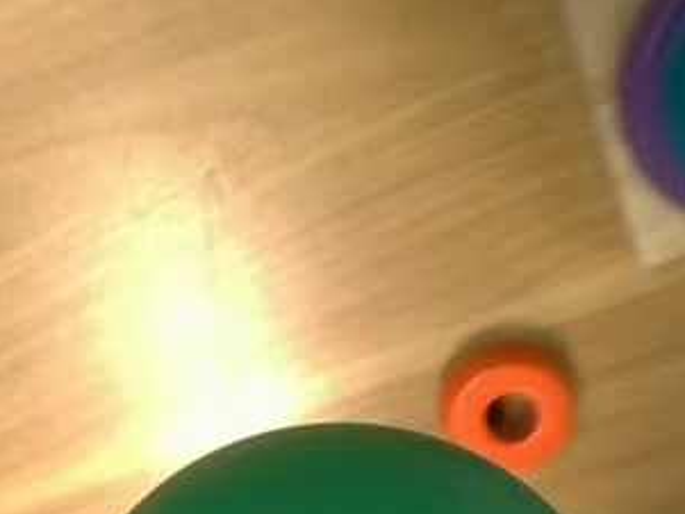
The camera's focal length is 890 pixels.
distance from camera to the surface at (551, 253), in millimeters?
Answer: 285 mm from the camera.
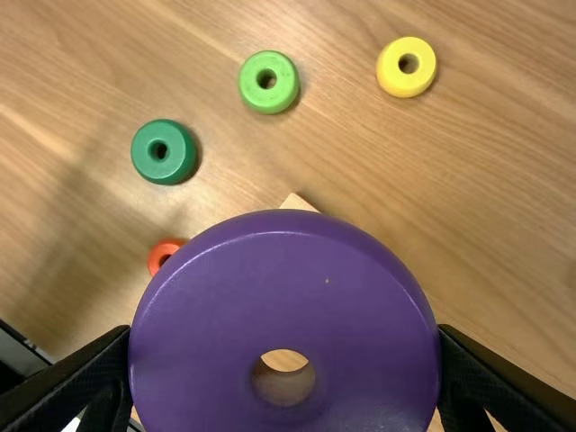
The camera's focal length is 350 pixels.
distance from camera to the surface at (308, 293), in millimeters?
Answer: 77 mm from the camera.
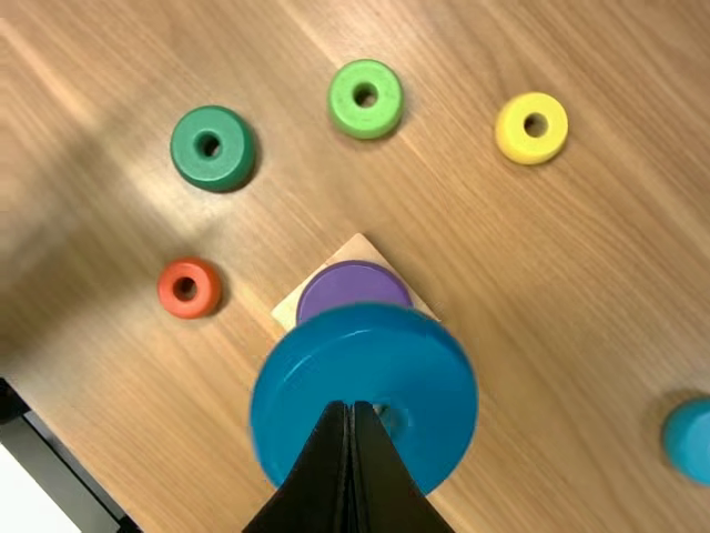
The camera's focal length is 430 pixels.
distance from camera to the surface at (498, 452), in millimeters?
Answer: 320 mm from the camera.
